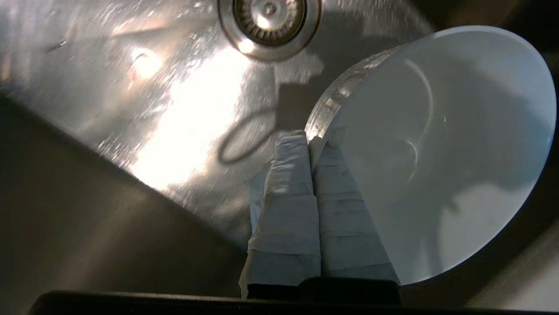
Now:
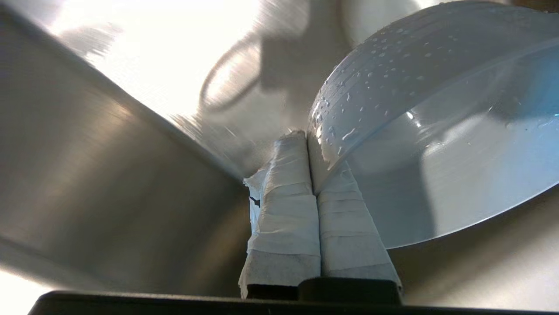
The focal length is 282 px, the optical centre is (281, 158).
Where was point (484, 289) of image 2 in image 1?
out of view
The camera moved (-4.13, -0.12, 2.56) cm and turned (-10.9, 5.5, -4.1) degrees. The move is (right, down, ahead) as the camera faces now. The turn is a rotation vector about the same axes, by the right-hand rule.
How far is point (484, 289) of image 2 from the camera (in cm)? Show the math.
In image 1: out of view, so can't triangulate
Depth: about 21.7 cm
